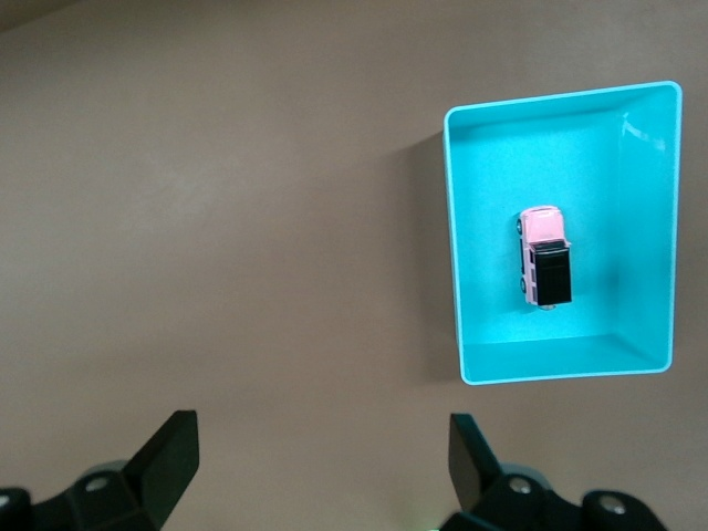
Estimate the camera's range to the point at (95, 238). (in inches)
That's 24.5 in.
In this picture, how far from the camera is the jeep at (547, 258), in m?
Roughly 0.526 m.
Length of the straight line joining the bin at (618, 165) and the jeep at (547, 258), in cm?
Estimated: 15.3 cm.
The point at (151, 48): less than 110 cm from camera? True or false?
True.
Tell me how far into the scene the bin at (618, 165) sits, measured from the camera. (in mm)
The depth is 537 mm.
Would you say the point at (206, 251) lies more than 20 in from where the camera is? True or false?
True.
